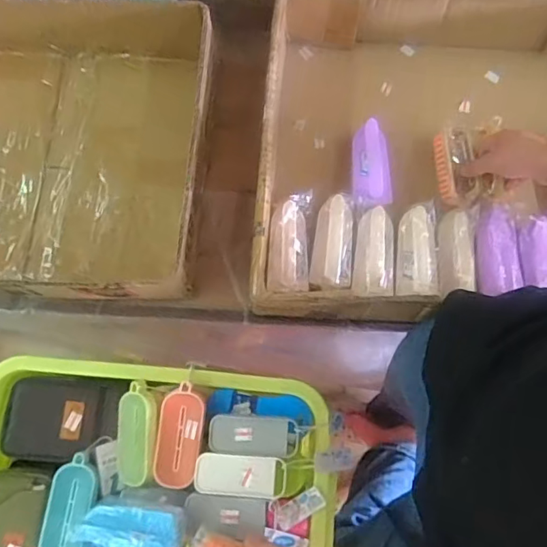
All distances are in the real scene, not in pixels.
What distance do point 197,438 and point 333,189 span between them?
1.529ft

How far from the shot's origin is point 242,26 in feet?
2.73

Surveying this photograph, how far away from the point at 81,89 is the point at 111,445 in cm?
57.1

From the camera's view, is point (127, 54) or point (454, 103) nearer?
point (127, 54)

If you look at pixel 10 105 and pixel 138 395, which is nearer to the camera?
pixel 138 395

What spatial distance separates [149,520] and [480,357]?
0.46m

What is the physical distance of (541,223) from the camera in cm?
71.8

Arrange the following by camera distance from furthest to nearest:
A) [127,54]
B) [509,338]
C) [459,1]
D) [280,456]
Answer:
[127,54], [459,1], [280,456], [509,338]

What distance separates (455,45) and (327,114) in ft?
0.86

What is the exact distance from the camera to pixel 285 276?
0.72m

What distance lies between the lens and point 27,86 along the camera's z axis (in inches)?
34.05

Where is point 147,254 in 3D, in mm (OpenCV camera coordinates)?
(-200, -31, 826)

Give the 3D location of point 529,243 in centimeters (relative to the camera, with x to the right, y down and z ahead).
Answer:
(36.9, -4.3, 72.5)

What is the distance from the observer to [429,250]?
2.315 feet

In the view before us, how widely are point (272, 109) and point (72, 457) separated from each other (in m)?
0.56

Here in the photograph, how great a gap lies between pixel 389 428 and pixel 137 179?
798 millimetres

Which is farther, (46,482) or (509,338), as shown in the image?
(46,482)

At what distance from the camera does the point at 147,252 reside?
0.83 metres

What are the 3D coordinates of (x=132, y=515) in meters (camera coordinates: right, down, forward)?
(-0.177, 0.305, 0.675)

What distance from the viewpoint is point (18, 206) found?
80.5 cm

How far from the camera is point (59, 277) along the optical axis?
764 mm

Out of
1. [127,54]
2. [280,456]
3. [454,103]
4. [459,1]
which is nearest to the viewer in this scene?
[280,456]

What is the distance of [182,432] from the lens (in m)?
0.71
